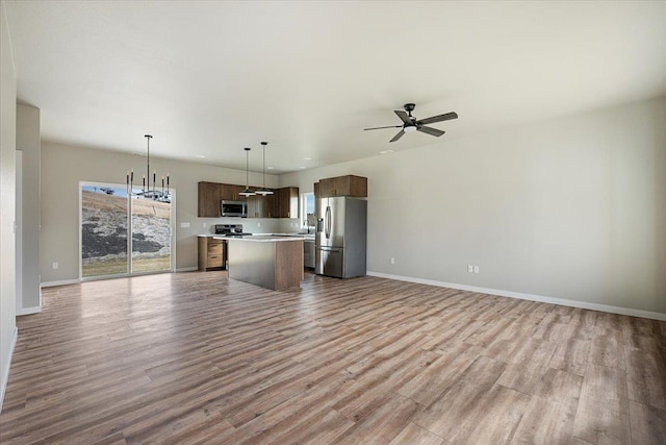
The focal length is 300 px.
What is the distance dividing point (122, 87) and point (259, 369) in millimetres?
3427

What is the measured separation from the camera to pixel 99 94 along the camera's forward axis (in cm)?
365

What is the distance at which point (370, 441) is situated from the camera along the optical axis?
1706 millimetres

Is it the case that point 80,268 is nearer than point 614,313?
No

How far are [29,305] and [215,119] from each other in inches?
141

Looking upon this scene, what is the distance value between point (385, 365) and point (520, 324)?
2123 mm

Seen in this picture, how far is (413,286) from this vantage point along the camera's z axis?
5.97 m

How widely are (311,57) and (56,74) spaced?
8.91 feet

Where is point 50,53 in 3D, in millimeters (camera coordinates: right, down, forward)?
(-2602, -1553, 2783)

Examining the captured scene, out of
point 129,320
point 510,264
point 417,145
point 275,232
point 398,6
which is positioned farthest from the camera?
point 275,232

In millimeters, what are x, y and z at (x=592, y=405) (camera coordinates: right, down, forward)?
(1781, 1256, 2072)

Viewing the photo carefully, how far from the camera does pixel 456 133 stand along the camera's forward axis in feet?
17.4

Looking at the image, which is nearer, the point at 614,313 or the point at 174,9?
the point at 174,9

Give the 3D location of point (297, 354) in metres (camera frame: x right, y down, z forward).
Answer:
(-0.34, 1.23, 2.82)

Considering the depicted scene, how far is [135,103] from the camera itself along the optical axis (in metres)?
3.92

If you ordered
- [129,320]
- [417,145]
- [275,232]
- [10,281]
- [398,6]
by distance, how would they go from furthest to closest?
[275,232], [417,145], [129,320], [10,281], [398,6]

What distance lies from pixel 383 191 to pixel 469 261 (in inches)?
94.6

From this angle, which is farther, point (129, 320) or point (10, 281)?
point (129, 320)

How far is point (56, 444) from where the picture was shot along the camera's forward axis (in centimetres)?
168

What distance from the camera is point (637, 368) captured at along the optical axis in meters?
2.59

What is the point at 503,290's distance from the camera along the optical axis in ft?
16.9

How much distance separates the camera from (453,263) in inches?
227

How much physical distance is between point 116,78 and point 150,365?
9.67 ft
